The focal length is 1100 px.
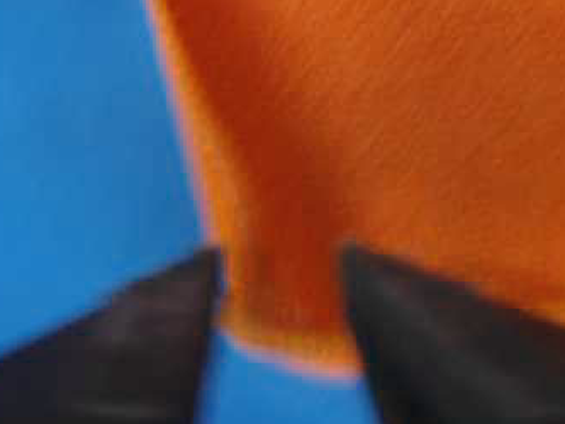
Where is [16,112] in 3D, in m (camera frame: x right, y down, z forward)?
(-0.051, -0.019, 0.209)

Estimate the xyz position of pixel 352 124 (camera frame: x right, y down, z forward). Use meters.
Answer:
(0.011, -0.014, 0.183)

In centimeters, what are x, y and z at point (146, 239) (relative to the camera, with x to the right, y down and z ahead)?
(-2.5, 0.5, 20.2)

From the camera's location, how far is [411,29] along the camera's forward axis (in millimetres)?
181

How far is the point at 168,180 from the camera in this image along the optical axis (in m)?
0.200

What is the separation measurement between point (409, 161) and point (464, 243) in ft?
0.053

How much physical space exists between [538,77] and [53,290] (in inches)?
3.77

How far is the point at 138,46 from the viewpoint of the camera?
0.198m

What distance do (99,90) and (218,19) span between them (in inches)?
1.25

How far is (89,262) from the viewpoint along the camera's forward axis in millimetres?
206

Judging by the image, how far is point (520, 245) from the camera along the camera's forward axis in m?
0.184

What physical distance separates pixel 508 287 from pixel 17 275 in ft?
0.299

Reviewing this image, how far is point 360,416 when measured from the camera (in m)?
0.200

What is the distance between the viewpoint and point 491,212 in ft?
0.603

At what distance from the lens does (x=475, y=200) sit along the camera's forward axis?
184mm

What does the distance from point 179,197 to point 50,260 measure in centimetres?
2.9

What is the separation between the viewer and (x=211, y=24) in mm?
182

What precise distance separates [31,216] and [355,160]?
0.213 ft
